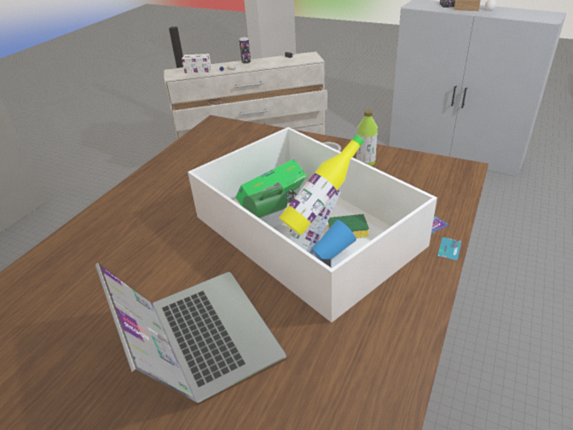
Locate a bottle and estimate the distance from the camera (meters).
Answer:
(319, 188), 1.199 meters

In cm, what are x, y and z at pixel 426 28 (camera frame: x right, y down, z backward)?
(77.8, -103.3, -257.7)

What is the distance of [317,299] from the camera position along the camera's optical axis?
3.753 ft

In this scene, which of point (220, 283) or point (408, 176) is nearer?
point (220, 283)

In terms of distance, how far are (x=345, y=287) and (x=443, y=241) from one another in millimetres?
406

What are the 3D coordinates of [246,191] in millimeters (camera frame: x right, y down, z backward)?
(-120, -71, -1438)

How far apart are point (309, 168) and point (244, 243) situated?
418 millimetres

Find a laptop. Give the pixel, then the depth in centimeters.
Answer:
[193,336], 111.8 centimeters

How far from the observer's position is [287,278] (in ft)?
3.99

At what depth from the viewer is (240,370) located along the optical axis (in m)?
1.03

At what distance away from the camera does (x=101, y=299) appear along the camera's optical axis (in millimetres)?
1248

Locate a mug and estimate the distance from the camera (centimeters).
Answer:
(266, 201), 127.9 centimeters

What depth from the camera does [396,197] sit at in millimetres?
1345

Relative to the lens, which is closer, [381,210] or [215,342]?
[215,342]

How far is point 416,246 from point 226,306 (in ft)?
1.77

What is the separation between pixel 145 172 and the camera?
1.75 meters

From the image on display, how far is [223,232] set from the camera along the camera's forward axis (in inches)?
55.32

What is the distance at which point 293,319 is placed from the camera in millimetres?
1155

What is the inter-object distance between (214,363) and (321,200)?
1.545 ft

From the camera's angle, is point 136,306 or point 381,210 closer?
point 136,306
